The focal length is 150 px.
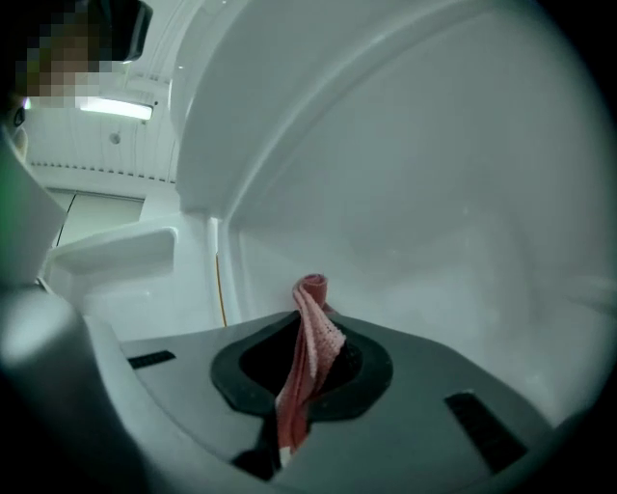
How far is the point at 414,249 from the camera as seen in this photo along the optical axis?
151mm

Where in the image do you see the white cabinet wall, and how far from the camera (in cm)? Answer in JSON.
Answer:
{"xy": [434, 242], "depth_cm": 13.4}

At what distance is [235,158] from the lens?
0.081 meters

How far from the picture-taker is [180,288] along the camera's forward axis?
92mm

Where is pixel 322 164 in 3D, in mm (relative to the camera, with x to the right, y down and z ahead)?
(8, -46, 80)

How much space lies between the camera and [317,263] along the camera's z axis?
0.502 ft

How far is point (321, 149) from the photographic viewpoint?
0.070 metres

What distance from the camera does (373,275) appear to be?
186mm

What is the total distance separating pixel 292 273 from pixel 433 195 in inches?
6.67

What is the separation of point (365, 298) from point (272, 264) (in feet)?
0.425

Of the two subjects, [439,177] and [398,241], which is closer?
[439,177]

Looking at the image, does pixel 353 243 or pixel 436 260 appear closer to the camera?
pixel 436 260

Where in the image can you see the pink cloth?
(308, 343)

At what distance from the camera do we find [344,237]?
184 mm

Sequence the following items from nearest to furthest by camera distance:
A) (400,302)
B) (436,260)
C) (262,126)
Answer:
(262,126), (436,260), (400,302)

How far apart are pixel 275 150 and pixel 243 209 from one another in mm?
49

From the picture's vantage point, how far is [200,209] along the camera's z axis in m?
0.114

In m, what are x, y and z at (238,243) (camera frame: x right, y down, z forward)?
(-0.056, 0.001, 0.109)

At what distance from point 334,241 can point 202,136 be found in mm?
160
